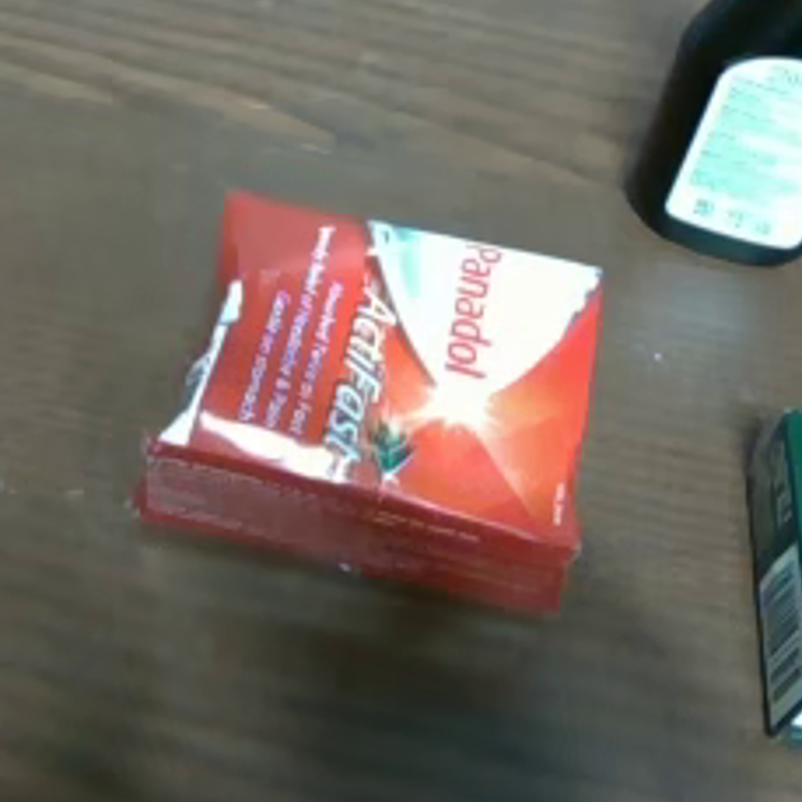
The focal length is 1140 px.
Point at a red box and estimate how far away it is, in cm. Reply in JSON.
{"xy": [372, 443], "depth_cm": 21.7}
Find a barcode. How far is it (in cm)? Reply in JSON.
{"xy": [782, 579], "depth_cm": 22.4}
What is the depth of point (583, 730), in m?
0.216
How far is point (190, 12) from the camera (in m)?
0.346
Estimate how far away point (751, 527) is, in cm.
24.7
